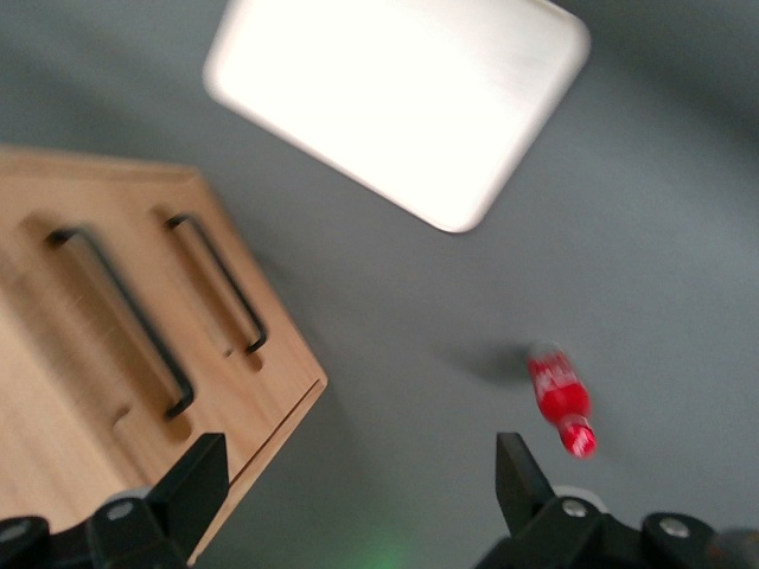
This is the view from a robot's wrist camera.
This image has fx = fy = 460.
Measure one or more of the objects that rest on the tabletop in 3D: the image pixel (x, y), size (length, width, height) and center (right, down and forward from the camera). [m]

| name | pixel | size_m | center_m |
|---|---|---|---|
| red soda bottle | [563, 401] | [0.047, 0.044, 0.172] | [0.194, 0.114, 0.490] |

